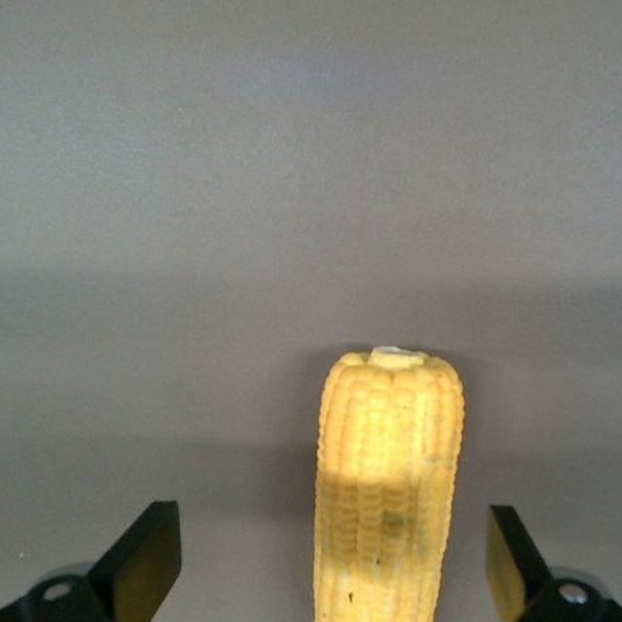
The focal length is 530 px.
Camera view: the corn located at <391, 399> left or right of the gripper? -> Right
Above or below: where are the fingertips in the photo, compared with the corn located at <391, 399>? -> Below
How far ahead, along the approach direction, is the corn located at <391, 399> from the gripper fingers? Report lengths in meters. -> 0.011 m
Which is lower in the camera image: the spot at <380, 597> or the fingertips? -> The spot at <380, 597>
